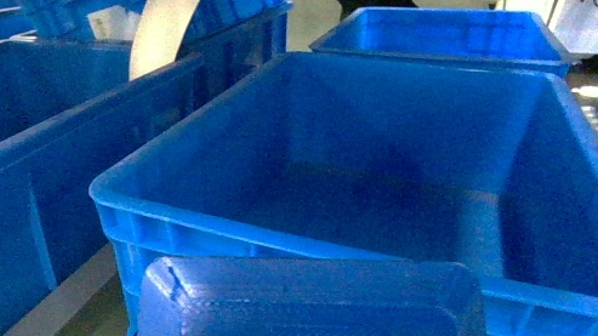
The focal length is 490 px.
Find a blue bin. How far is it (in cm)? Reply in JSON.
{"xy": [470, 39], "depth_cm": 92.8}
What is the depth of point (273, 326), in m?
0.061
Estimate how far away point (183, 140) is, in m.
0.404
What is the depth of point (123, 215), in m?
0.304
